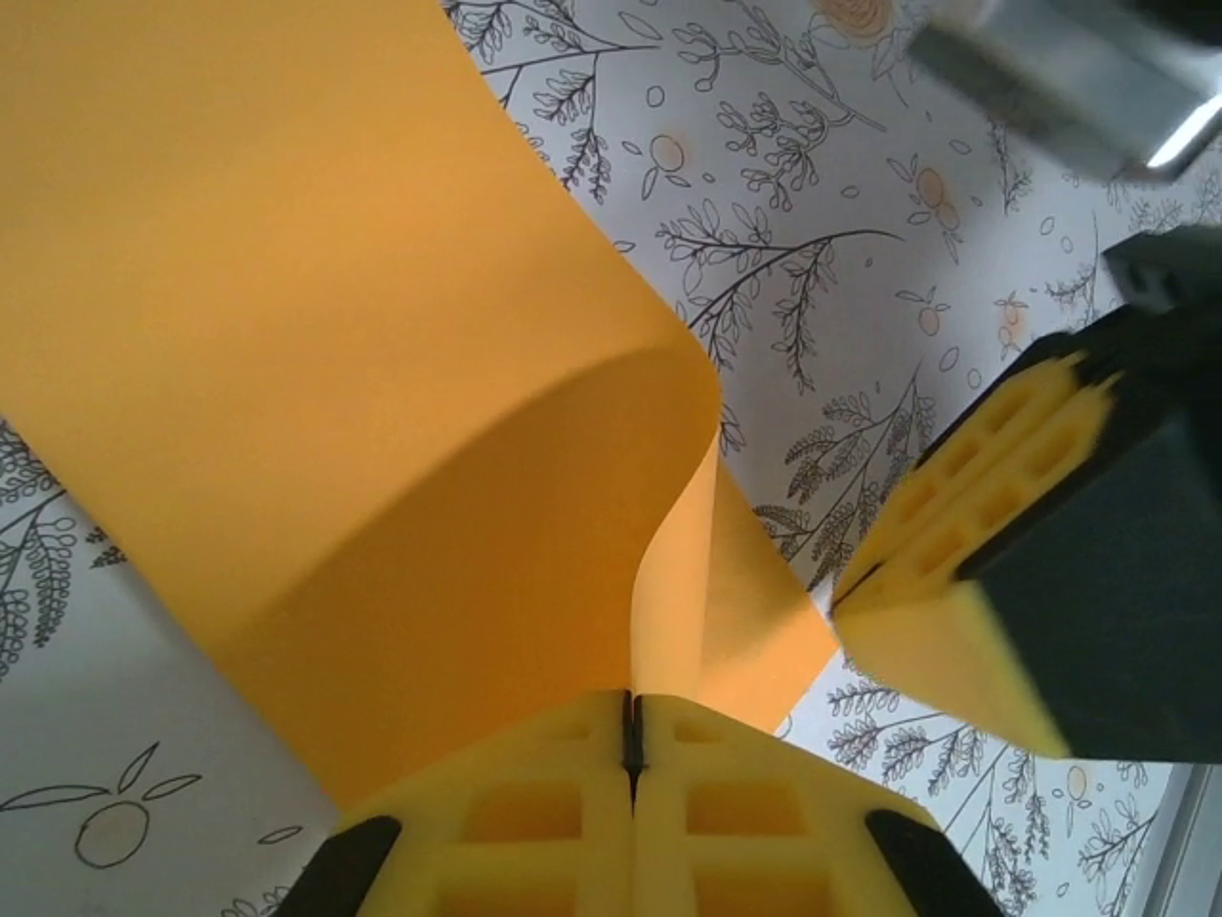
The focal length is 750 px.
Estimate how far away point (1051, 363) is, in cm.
13.3
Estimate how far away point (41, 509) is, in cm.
10.3
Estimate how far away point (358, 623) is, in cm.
12.0
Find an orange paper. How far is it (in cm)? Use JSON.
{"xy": [384, 419], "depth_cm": 12.7}
